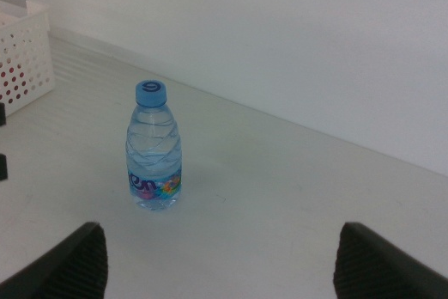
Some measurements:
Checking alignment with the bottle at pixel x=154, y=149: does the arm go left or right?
Left.

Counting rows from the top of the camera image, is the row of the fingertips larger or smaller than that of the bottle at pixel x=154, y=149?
Larger.

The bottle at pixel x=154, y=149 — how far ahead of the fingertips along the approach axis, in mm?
291 millimeters.

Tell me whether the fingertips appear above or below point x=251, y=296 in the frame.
Above.

